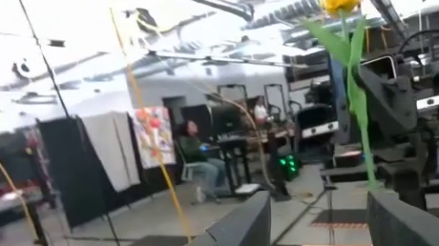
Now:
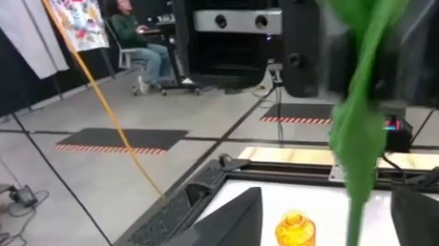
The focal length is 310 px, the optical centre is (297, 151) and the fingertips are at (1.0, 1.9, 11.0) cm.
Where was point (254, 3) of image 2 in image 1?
[328, 119]
